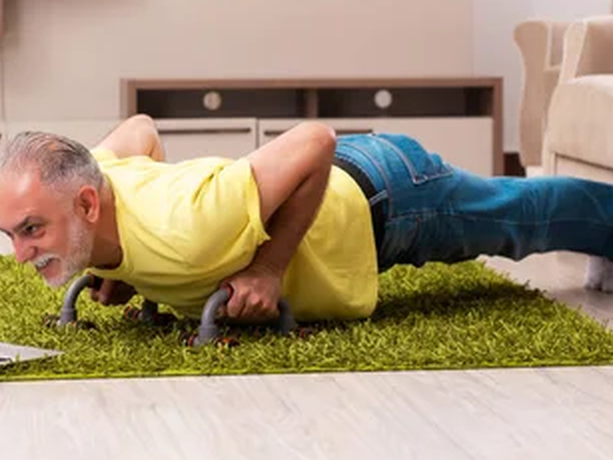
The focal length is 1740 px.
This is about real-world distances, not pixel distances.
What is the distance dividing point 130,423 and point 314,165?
0.61m

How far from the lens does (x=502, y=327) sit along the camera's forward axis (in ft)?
10.2

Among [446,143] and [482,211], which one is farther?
[446,143]

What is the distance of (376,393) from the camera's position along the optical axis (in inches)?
104

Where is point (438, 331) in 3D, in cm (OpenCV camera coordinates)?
(23, 18, 308)

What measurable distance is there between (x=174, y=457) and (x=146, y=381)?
0.50 m

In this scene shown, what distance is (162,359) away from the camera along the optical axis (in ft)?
9.33

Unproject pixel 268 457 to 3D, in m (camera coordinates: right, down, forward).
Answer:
(-0.05, 0.29, 2.26)

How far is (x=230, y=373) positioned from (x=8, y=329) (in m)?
0.53

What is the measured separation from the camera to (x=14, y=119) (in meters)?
6.04

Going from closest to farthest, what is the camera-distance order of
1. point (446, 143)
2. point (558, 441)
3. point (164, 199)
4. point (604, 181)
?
point (558, 441) < point (164, 199) < point (604, 181) < point (446, 143)

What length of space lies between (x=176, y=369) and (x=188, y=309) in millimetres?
267

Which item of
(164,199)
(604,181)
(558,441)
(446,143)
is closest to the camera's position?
(558,441)

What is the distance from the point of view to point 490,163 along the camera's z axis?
590 centimetres

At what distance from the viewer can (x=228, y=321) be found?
314 cm

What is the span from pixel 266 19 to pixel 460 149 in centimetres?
83

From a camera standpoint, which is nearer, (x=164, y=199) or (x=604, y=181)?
(x=164, y=199)

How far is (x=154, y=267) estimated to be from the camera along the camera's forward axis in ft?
9.22

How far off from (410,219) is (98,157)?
57cm

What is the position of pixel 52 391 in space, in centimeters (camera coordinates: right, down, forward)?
(-39, 25, 268)

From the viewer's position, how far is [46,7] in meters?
6.02

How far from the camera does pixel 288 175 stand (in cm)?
284

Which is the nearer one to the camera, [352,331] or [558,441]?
[558,441]
